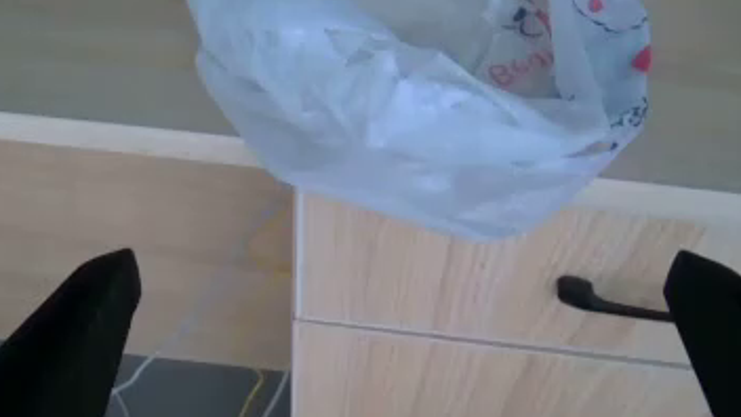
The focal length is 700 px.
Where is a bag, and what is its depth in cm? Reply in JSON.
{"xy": [409, 53], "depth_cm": 28.5}
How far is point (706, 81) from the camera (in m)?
0.420
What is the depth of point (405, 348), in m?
0.483
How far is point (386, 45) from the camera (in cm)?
28.6
